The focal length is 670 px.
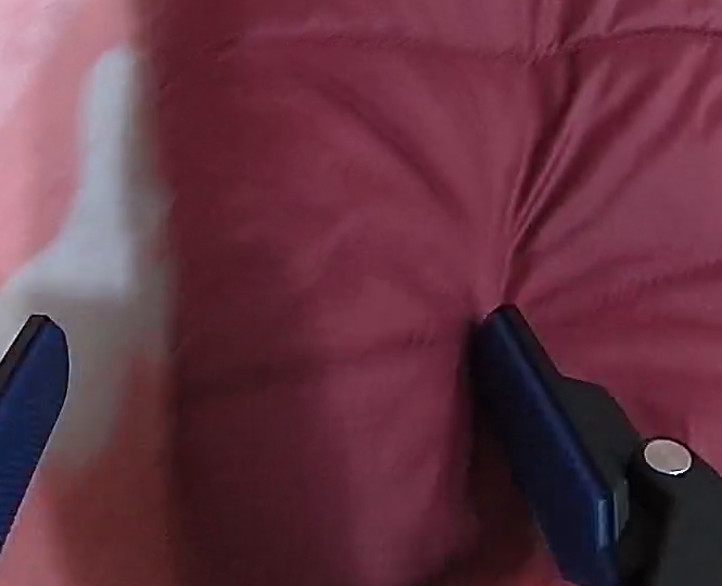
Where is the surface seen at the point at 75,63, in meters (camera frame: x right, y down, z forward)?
(-0.089, -0.070, 0.187)

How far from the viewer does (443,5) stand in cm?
13.5

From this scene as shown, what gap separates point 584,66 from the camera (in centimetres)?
14.0

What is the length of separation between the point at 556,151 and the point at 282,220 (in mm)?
59

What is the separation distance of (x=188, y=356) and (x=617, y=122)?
101 millimetres

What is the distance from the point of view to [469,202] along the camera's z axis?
125 mm

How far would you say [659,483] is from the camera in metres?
0.07

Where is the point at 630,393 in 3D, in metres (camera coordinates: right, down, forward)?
(0.053, 0.021, 0.124)

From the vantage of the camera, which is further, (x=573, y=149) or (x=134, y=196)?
(x=134, y=196)

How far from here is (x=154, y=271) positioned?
16.4 cm

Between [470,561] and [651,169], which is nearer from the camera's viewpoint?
[470,561]

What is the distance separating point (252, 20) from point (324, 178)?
4.0 centimetres

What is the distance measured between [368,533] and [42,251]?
4.21 inches

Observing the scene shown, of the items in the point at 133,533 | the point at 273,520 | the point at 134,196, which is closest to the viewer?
the point at 273,520

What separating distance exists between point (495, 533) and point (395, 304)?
4.7 cm

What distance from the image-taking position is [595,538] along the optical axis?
0.07m

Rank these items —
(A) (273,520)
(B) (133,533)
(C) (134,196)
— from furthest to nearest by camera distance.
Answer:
(C) (134,196)
(B) (133,533)
(A) (273,520)

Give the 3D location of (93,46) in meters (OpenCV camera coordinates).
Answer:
(-0.085, -0.077, 0.192)

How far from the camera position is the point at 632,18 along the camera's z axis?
14.6 centimetres

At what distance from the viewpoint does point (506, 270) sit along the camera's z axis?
128 millimetres

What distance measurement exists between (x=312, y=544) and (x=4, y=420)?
0.171 ft

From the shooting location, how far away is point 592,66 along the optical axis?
0.14 meters

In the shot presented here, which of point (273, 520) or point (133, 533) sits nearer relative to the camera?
point (273, 520)
